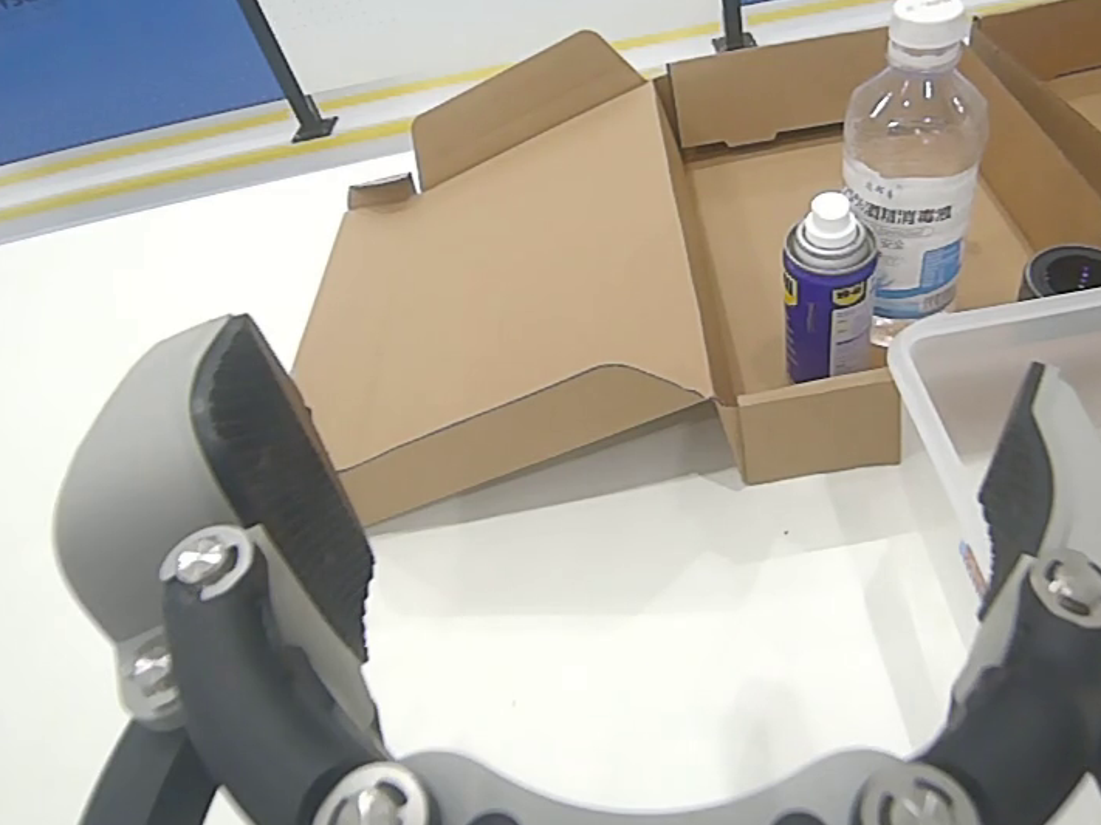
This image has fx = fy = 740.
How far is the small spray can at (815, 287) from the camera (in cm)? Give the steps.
Physical span ≈ 4.0 cm
Endpoints: (784, 287), (872, 287)
Span in pixels = 872 − 784 = 88 px
Depth = focal length × physical span ÷ span in pixels = 740 × 4.0 ÷ 88 = 33.6 cm
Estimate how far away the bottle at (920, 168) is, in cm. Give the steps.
Physical span ≈ 5.7 cm
Endpoints: (844, 168), (976, 168)
Span in pixels = 976 − 844 = 132 px
Depth = focal length × physical span ÷ span in pixels = 740 × 5.7 ÷ 132 = 32.0 cm
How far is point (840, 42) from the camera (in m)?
0.53
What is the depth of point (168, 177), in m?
2.43
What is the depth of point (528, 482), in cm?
39.7
